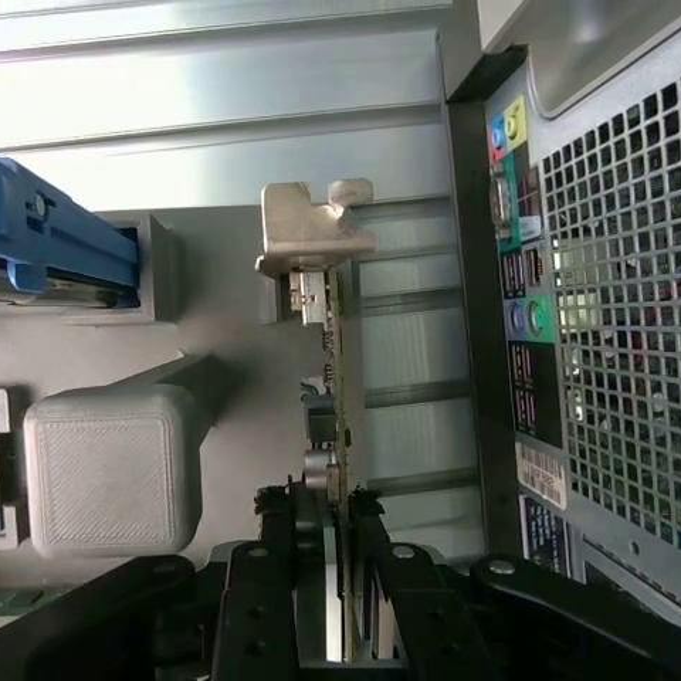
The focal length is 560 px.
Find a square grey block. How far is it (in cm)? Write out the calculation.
Position in the image: (111, 470)
Endpoints: (25, 465), (199, 453)
Size in pixels = sqrt((199 - 25)**2 + (465 - 453)**2) = 174 px
Real size ~ 3.0 cm
Distance = focal length * real size / size in pixels = 560 * 3.0 / 174 = 9.7 cm
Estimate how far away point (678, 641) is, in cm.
7.9
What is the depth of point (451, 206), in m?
0.227
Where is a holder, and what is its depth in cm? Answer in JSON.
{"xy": [219, 284], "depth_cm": 23.3}
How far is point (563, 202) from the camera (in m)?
0.173
